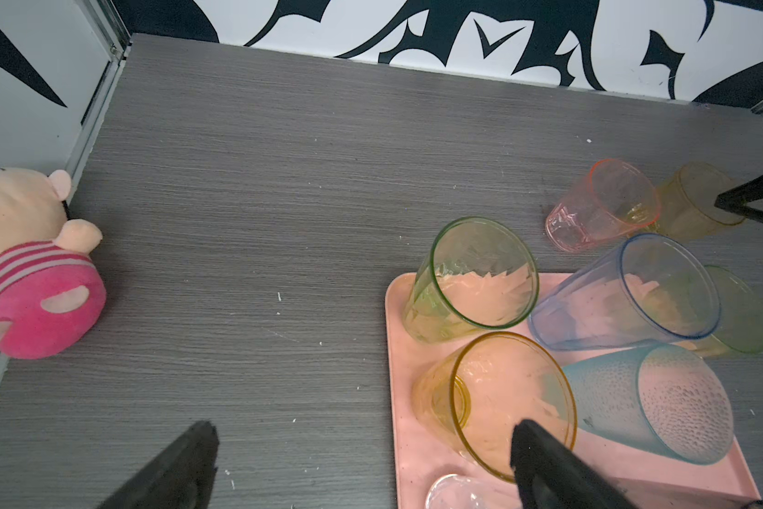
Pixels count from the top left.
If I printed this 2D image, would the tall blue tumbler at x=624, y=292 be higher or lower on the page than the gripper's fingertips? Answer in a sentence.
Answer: In the 2D image, the tall blue tumbler at x=624, y=292 appears higher than the gripper's fingertips.
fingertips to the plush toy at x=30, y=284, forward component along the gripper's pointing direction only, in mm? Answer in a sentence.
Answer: The fingertips would draw even with the plush toy at x=30, y=284 after a forward move of 157 millimeters.
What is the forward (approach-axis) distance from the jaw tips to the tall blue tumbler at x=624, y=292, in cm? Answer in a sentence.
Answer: The remaining forward travel before the fingers are even with the tall blue tumbler at x=624, y=292 is 14.3 centimeters.
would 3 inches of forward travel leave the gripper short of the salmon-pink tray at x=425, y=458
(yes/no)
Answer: yes
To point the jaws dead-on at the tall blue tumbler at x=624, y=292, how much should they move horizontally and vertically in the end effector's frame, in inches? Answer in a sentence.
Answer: To line the gripper up with the tall blue tumbler at x=624, y=292 in its own frame, it should move 8.3 inches to the right and 1.5 inches down.
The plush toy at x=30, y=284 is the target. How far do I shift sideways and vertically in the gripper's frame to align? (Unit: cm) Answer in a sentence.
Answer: The sideways and vertical offset from the gripper's axis to the plush toy at x=30, y=284 is 26.4 centimeters to the left and 3.7 centimeters down.
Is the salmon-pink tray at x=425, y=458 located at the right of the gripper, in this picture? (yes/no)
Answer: yes
